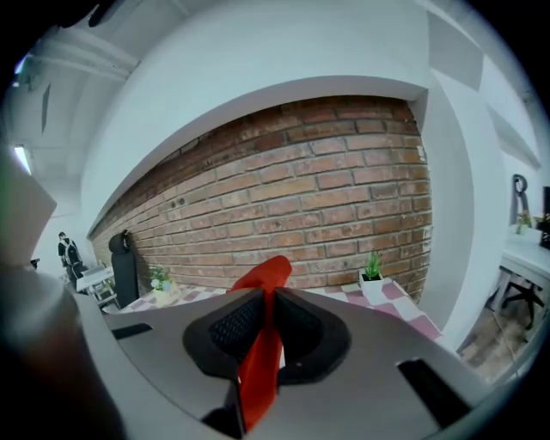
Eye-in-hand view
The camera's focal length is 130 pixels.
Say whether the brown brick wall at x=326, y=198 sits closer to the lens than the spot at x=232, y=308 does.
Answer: no
